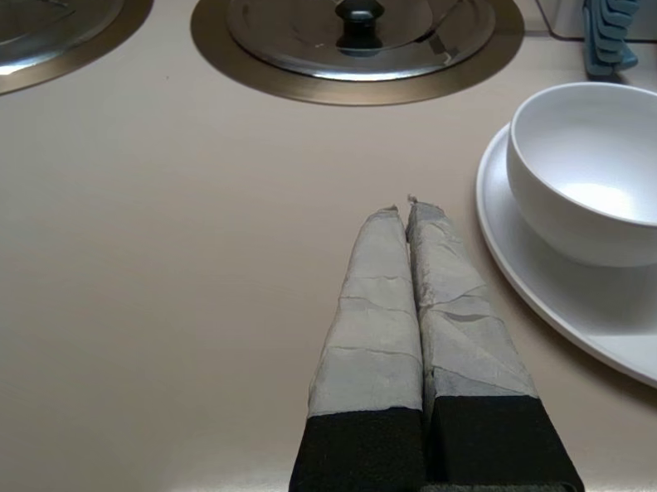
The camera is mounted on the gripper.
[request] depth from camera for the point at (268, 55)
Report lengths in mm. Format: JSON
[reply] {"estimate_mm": 458}
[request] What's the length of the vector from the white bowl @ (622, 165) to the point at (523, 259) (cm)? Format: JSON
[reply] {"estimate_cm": 8.8}
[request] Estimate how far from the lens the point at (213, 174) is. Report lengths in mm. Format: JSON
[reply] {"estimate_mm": 370}
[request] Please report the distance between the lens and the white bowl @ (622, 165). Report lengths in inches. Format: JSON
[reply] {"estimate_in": 12.4}
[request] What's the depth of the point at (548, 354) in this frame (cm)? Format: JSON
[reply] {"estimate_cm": 27.0}
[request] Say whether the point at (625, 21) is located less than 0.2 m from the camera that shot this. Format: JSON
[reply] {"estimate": false}
